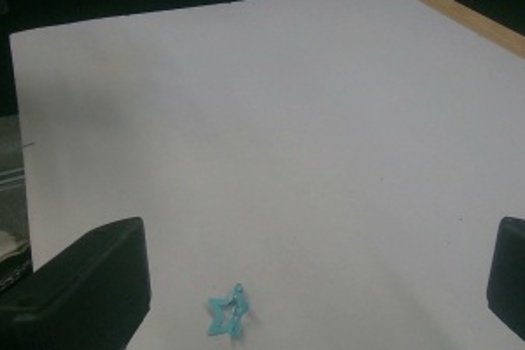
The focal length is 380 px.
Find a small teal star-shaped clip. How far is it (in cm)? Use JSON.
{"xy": [224, 326], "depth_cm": 20.3}
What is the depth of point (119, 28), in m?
0.433
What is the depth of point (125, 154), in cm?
29.0
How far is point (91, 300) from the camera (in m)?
0.066
